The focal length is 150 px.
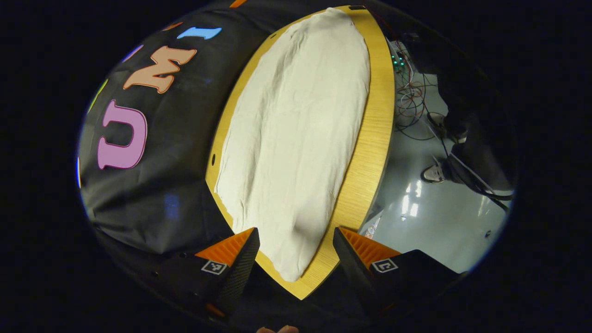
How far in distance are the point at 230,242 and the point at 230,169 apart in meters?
0.318

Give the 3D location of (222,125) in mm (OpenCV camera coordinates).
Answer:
(-323, -218, 574)

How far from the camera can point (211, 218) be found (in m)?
0.674

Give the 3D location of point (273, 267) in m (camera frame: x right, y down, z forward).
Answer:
(-0.038, 0.188, 0.197)

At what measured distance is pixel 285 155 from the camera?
0.681ft

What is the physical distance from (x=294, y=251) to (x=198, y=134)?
0.730 metres

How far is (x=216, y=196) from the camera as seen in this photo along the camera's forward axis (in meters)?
0.477

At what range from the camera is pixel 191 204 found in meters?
0.606

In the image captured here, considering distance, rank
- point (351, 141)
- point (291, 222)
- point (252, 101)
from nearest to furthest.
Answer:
point (351, 141) < point (291, 222) < point (252, 101)

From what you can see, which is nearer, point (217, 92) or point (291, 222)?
point (291, 222)

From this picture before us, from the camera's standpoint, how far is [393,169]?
0.638 meters

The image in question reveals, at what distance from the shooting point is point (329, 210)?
14.8cm

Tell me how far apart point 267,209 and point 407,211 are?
70.9 cm

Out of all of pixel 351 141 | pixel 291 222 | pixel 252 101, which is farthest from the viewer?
pixel 252 101

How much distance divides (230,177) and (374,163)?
0.355 m

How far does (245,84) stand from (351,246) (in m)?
0.641

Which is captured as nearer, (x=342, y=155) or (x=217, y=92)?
(x=342, y=155)

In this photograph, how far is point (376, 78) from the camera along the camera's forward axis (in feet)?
0.395

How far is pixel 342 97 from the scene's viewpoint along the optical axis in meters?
0.149

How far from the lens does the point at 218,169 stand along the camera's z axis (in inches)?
19.96

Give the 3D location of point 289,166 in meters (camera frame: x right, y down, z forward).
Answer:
(-0.009, -0.003, 0.200)

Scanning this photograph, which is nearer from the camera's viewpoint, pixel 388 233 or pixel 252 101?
pixel 252 101
